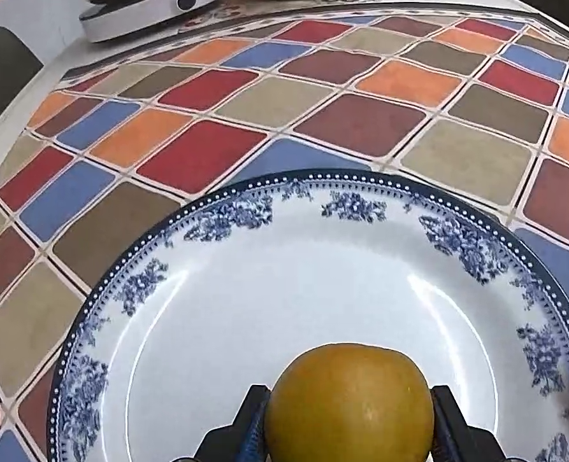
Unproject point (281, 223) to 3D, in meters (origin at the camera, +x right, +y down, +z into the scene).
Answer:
(-0.001, -0.003, 0.184)

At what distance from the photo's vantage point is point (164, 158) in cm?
25.7

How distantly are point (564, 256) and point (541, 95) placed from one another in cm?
19.1

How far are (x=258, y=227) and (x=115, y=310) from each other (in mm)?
76

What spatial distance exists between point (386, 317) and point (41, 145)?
35.9cm

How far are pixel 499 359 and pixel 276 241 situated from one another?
0.108 meters

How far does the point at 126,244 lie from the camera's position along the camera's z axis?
8.10 inches

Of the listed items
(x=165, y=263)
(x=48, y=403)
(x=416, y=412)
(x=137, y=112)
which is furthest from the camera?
(x=137, y=112)

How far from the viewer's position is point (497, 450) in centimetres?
7.1

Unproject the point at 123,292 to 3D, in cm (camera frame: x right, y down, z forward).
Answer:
(-7.4, 2.5, 16.7)

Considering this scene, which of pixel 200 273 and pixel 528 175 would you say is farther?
pixel 528 175

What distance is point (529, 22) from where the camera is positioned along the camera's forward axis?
43.4 centimetres

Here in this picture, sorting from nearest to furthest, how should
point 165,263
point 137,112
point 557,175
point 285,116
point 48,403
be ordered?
point 48,403 → point 165,263 → point 557,175 → point 285,116 → point 137,112

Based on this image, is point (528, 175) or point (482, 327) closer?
point (482, 327)

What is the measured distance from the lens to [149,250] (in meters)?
0.180

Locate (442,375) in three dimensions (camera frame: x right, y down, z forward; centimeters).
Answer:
(5.7, 5.1, 12.6)

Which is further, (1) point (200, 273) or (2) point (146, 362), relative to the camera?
(1) point (200, 273)

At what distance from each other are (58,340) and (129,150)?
15.4 centimetres

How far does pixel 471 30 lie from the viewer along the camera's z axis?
38.7 cm

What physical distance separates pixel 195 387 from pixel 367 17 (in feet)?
1.483

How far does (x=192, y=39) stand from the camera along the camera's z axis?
44.7cm

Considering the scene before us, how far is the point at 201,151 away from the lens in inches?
10.01

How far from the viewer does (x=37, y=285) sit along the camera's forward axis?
0.653ft
